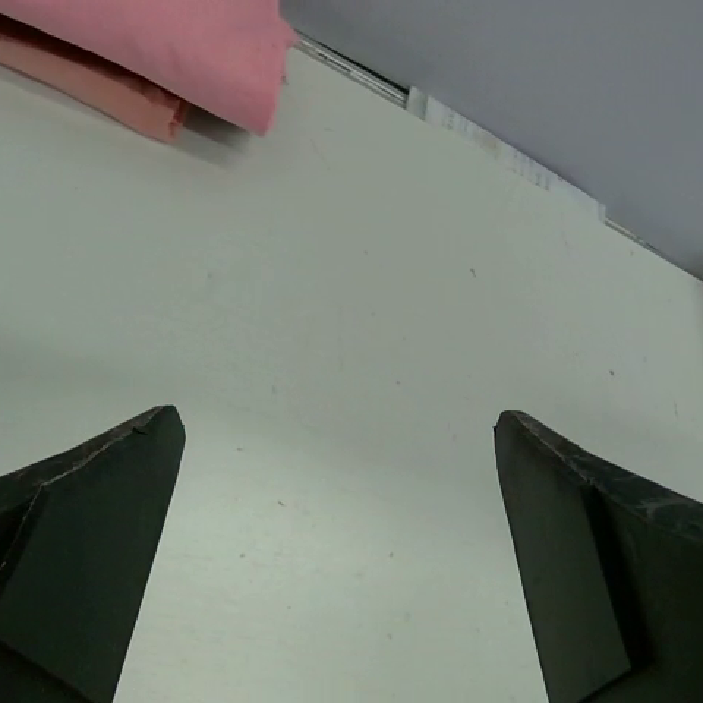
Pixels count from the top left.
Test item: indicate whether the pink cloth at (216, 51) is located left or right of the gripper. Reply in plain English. For the pink cloth at (216, 51), it's left.
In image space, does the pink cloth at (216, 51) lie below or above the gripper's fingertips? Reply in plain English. The pink cloth at (216, 51) appears above the gripper's fingertips in the photo.
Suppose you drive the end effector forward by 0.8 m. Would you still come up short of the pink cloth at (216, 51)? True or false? false
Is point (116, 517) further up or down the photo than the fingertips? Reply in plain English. Point (116, 517) is further down in the photo.
